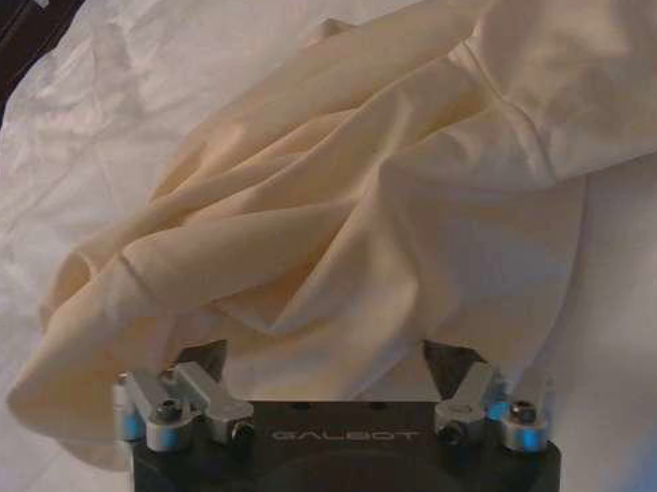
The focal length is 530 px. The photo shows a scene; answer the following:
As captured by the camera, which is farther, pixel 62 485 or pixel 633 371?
pixel 62 485

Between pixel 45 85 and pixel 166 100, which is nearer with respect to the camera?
pixel 166 100

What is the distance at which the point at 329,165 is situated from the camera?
0.256m

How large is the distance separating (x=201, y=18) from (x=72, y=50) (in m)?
0.770

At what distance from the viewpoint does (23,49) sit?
8.781 feet

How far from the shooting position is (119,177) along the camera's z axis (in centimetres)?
64.9

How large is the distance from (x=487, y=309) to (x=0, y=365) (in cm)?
60.8

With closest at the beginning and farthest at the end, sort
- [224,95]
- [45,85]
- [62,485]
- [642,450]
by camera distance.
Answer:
[642,450], [62,485], [224,95], [45,85]

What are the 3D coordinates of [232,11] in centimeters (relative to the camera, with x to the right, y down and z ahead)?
(-12.0, -29.5, 64.9)

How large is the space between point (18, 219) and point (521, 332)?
839 millimetres

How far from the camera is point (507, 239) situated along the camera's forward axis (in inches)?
9.70

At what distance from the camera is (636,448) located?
212mm

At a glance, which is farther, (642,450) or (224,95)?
(224,95)

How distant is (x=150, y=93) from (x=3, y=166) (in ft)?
2.335

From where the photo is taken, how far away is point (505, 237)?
24.6 cm

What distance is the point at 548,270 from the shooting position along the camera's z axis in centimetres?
25.1

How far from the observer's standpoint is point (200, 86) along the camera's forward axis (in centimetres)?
63.5

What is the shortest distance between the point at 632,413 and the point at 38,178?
3.100 ft

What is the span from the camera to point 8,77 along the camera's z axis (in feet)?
8.922

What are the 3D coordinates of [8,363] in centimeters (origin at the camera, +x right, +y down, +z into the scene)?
(-38.1, 14.0, 61.0)

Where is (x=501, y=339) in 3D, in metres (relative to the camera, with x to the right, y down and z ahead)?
(0.080, 0.043, 0.248)

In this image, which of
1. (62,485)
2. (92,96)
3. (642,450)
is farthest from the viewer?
(92,96)

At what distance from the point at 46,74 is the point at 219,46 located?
1007 mm
